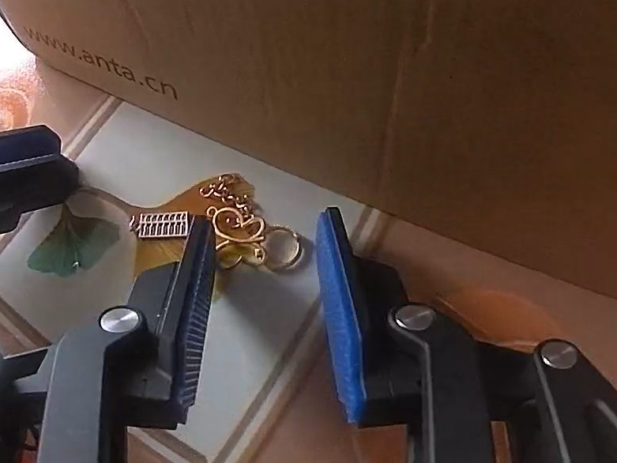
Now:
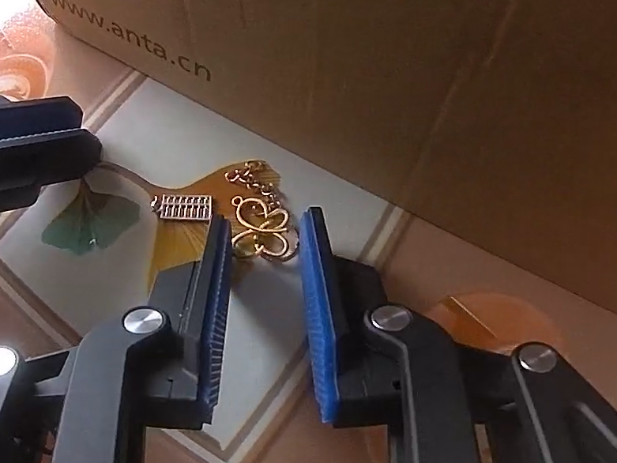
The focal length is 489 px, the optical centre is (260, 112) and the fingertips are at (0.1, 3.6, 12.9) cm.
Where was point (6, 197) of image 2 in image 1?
out of view
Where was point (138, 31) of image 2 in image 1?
[106, 56]
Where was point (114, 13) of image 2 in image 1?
[83, 41]
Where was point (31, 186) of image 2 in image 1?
[9, 212]
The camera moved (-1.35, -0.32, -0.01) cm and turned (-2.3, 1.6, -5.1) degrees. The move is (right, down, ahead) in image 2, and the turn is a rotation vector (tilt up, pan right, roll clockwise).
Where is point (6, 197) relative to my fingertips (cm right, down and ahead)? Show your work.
Match in image 1: out of view, so can't triangulate
Depth by eye ≈ 11.2 cm
Right of the camera ≈ -6.5 cm
Down from the camera ≈ 2.2 cm
From the fingertips = (right, down, depth) - fingertips = (-6.5, 2.2, 11.2) - (0.1, 3.6, 12.9) = (-6.6, -1.4, -1.7) cm
Between the fingers? no
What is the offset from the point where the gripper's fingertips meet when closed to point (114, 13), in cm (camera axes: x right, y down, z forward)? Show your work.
Match in image 1: (83, 41)
Lens distortion: too large to triangulate
Depth by eye ≈ 14.7 cm
Right of the camera ≈ -4.6 cm
Down from the camera ≈ -3.1 cm
From the fingertips = (right, down, depth) - fingertips = (-4.6, -3.1, 14.7) - (0.1, 3.6, 12.9) = (-4.7, -6.7, 1.8) cm
Between the fingers? no
